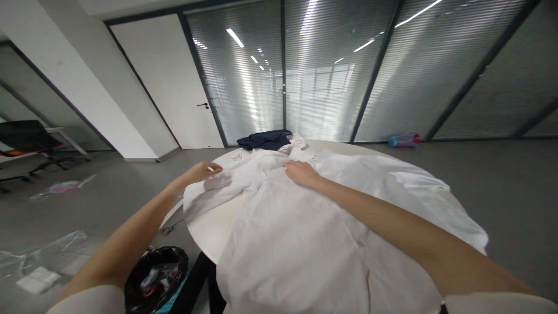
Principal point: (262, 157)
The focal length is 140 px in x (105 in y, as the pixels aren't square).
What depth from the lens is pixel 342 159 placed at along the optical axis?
0.545 m

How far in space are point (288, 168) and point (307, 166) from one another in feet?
0.186

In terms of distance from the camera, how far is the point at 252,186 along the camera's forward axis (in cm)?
42.6

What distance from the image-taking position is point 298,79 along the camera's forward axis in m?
5.882

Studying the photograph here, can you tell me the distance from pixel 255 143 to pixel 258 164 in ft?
0.459

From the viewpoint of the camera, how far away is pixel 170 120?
229.8cm

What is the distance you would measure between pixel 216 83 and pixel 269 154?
2.002 metres

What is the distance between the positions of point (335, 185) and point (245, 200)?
24.9 cm

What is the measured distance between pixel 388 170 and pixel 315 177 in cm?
28.1

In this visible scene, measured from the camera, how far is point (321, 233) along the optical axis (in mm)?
283

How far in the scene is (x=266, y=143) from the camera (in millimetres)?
572

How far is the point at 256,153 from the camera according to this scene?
1.846 feet

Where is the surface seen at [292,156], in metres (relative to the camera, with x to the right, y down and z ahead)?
(0.127, -0.003, 0.582)

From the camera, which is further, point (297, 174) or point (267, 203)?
point (297, 174)

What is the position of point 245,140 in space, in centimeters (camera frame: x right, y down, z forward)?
(-8.4, -10.9, 67.4)

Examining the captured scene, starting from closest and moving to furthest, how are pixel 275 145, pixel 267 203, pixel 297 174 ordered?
pixel 267 203 → pixel 297 174 → pixel 275 145

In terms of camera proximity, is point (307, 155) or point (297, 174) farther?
point (307, 155)

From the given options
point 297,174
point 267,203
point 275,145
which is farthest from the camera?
point 275,145

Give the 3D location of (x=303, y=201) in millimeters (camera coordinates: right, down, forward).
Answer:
(110, 157, 370)

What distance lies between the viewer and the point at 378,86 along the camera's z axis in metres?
1.788

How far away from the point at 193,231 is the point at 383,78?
2.716m

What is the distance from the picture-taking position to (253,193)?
0.418 m
